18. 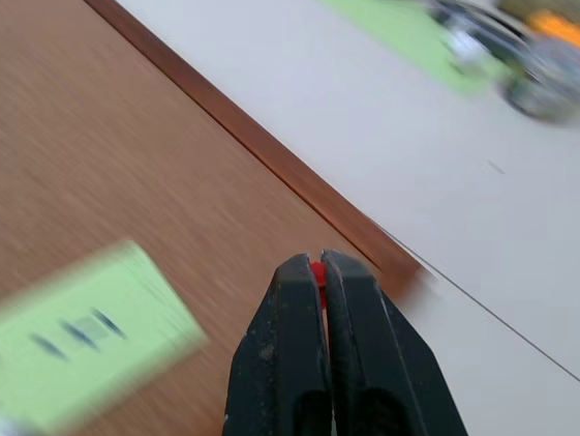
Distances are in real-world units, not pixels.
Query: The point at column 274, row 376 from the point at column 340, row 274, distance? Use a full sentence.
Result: In the real scene, the point at column 274, row 376 and the point at column 340, row 274 are separated by 0.028 meters, point to point.
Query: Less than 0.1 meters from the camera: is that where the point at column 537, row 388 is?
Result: no
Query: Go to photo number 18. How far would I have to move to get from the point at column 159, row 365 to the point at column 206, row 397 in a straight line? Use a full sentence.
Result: A straight line from the point at column 159, row 365 to the point at column 206, row 397 would be 0.021 meters long.
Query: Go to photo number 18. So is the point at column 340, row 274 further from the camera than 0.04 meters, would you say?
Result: yes
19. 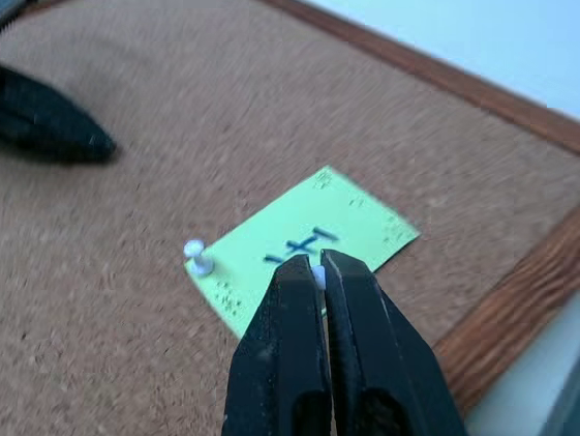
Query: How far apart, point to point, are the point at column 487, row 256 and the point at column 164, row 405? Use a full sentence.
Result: The point at column 487, row 256 and the point at column 164, row 405 are 0.118 meters apart.
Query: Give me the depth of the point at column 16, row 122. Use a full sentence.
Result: Relative to the camera, the point at column 16, row 122 sits at a depth of 0.177 meters.
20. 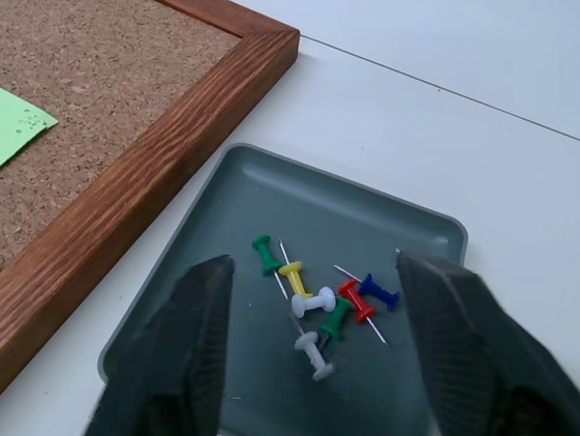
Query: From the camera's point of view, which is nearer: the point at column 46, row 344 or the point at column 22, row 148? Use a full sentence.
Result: Of the point at column 46, row 344 and the point at column 22, row 148, the shallower in depth is the point at column 46, row 344.
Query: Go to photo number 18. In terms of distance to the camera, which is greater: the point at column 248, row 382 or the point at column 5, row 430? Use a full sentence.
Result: Between the point at column 248, row 382 and the point at column 5, row 430, the one lying at greater depth is the point at column 5, row 430.
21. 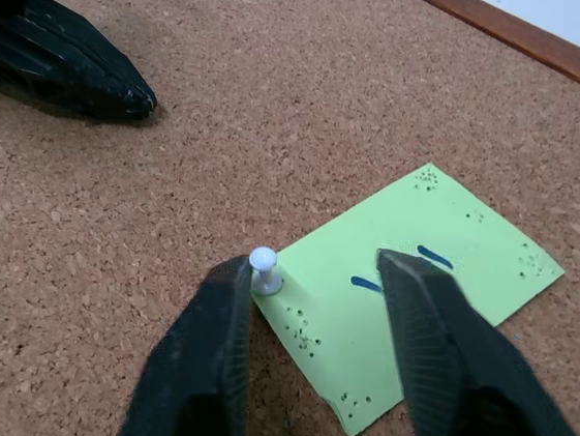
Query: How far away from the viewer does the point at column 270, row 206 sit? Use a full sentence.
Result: From the viewpoint of this photo, the point at column 270, row 206 is 0.126 meters away.
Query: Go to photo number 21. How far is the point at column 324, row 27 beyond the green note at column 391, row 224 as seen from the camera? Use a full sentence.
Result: The depth of the point at column 324, row 27 exceeds that of the green note at column 391, row 224 by 0.065 meters.
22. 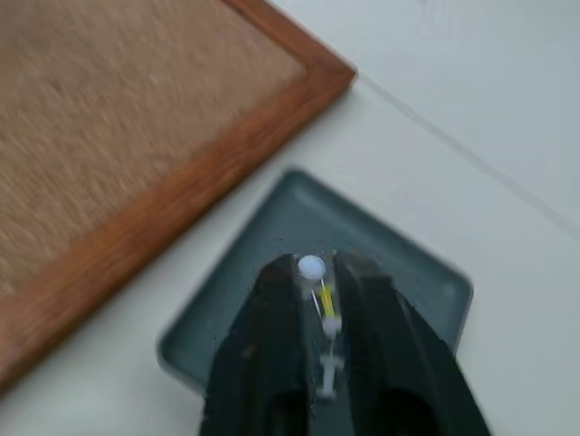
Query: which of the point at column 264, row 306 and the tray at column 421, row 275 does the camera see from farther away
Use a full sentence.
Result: From the camera's viewpoint, the farther of the point at column 264, row 306 and the tray at column 421, row 275 is the tray at column 421, row 275.
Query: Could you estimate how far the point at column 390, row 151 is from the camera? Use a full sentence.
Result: In camera coordinates, the point at column 390, row 151 has a depth of 0.198 meters.
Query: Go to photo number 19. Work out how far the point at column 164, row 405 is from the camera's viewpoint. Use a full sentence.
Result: The distance from the camera to the point at column 164, row 405 is 0.120 meters.
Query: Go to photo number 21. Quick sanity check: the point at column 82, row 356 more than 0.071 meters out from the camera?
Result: yes
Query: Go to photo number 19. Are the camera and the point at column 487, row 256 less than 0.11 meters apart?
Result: no
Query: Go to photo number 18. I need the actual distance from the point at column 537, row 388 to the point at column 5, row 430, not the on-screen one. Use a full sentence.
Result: A straight line from the point at column 537, row 388 to the point at column 5, row 430 would be 0.212 meters long.
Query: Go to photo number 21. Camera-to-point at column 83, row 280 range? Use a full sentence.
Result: The range from the camera to the point at column 83, row 280 is 0.111 meters.
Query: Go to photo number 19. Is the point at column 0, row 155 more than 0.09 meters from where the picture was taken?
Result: yes
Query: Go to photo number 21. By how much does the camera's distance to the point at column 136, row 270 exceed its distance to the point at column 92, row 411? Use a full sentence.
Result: The offset in depth of the point at column 136, row 270 relative to the point at column 92, row 411 is 0.022 meters.
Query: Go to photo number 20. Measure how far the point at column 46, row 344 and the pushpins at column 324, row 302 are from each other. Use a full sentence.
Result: Going straight from the point at column 46, row 344 to the pushpins at column 324, row 302 covers 0.085 meters.
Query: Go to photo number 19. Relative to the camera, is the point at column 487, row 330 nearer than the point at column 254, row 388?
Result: no
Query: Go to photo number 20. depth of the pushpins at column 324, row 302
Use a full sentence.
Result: The range from the camera to the pushpins at column 324, row 302 is 0.134 meters.
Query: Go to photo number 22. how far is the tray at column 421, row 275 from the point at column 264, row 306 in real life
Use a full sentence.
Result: The real-world distance between the point at column 264, row 306 and the tray at column 421, row 275 is approximately 0.106 meters.
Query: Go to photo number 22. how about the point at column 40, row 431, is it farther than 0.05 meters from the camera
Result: yes
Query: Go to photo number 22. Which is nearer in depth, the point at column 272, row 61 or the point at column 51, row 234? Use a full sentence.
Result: Between the point at column 272, row 61 and the point at column 51, row 234, the one more in the foreground is the point at column 51, row 234.
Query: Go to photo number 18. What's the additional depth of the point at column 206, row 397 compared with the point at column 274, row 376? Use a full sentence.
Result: Relative to the camera, the point at column 206, row 397 is deeper than the point at column 274, row 376 by 0.081 meters.
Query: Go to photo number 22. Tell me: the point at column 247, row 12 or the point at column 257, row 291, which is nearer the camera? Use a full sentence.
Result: In the depth comparison of the point at column 247, row 12 and the point at column 257, row 291, the closer one is the point at column 257, row 291.
